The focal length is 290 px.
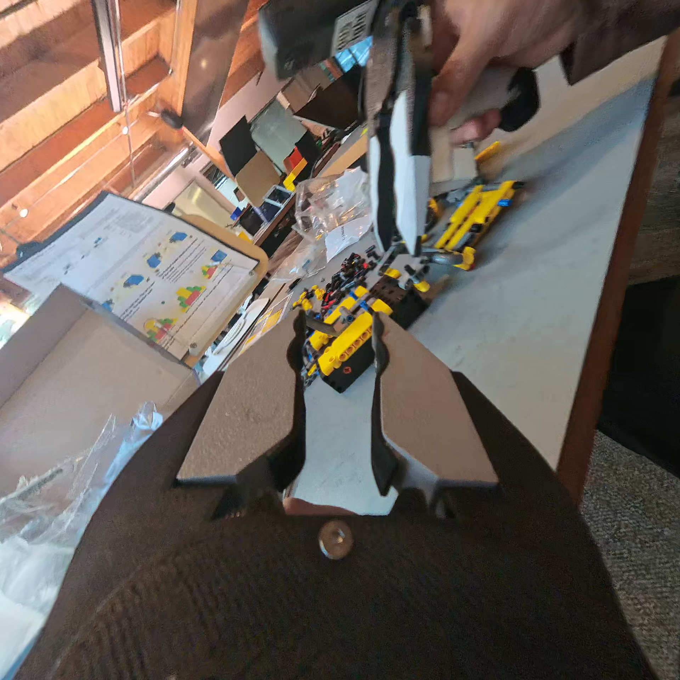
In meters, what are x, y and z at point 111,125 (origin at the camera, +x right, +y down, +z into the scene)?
(-3.777, -3.549, 4.714)

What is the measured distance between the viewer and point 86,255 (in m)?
0.600

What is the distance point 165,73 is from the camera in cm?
473.6

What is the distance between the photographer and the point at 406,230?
211mm

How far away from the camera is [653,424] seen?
20.5 centimetres

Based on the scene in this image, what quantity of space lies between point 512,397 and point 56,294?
0.633 m

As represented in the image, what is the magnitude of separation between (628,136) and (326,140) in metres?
5.403

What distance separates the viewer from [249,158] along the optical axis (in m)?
1.891

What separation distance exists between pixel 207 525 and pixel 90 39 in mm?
5735

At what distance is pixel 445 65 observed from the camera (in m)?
0.184

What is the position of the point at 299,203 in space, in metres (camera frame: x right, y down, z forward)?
(-0.080, -0.272, 0.567)

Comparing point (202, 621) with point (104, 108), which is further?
point (104, 108)

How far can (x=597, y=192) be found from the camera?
0.598 ft

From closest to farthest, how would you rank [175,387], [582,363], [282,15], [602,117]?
[582,363] < [282,15] < [602,117] < [175,387]

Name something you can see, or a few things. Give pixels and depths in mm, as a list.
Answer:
- cardboard box (73, 368): 483 mm
- printed sheet (147, 265): 590 mm
- model (471, 217): 237 mm

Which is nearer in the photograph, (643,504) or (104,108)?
(643,504)

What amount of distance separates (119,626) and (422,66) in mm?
255

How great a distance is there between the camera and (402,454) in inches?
2.67
